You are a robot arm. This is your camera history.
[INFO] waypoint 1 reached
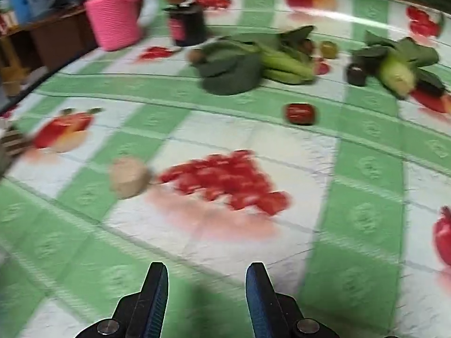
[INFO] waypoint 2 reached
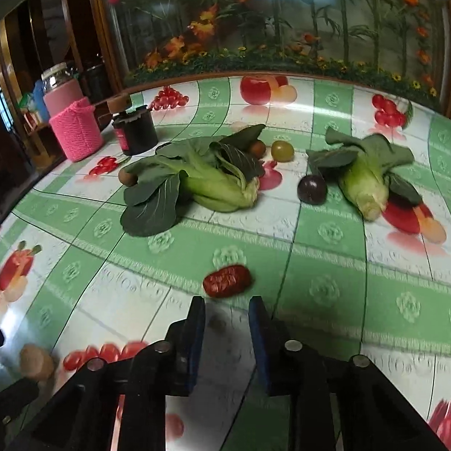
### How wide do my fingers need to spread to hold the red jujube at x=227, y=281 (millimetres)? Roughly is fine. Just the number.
18

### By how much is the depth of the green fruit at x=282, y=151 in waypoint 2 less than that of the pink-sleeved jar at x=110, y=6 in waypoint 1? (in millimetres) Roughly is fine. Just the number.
155

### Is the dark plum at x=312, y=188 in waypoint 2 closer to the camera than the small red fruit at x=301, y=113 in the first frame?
Yep

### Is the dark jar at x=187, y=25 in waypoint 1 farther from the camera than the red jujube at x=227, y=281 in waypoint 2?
Yep

